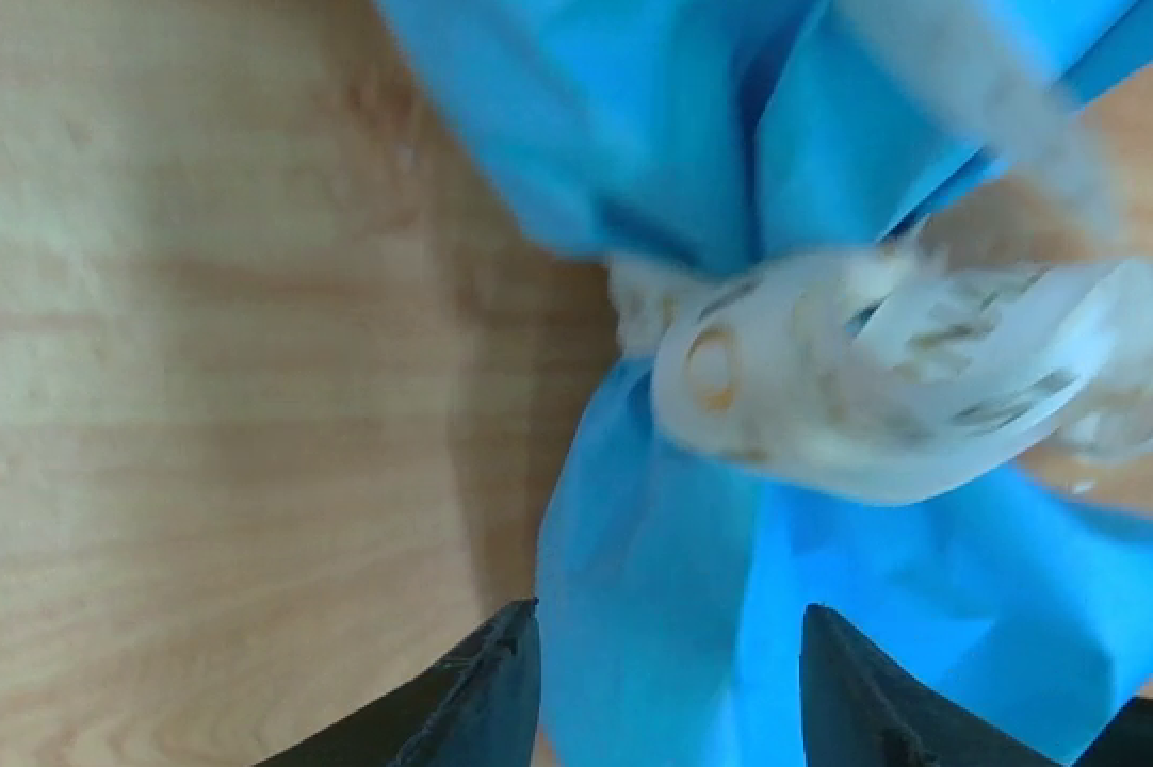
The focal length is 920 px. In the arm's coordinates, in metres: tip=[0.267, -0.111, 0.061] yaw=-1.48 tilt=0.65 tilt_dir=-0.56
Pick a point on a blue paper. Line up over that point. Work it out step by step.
Blue paper: pixel (687, 128)
Spot straight below the gripper: (645, 597)
Offset right in the picture ≈ -0.001 m
Offset up in the picture ≈ 0.073 m
Picture right, in the arm's axes = (cos(yaw), sin(yaw)) = (cos(-1.48), sin(-1.48)) = (0.091, -0.996)
Picture up, in the arm's axes = (-sin(yaw), cos(yaw)) = (0.996, 0.091)
Move = offset right × picture right + offset up × picture up = -0.001 × (0.091, -0.996) + 0.073 × (0.996, 0.091) = (0.073, 0.008) m
New position = tip + move = (0.267, -0.111) + (0.073, 0.008) = (0.340, -0.103) m
Distance to move = √(0.073² + 0.008²) = 0.073 m
Already lined up (within 0.02 m)? 0.073 ≥ 0.02, so no
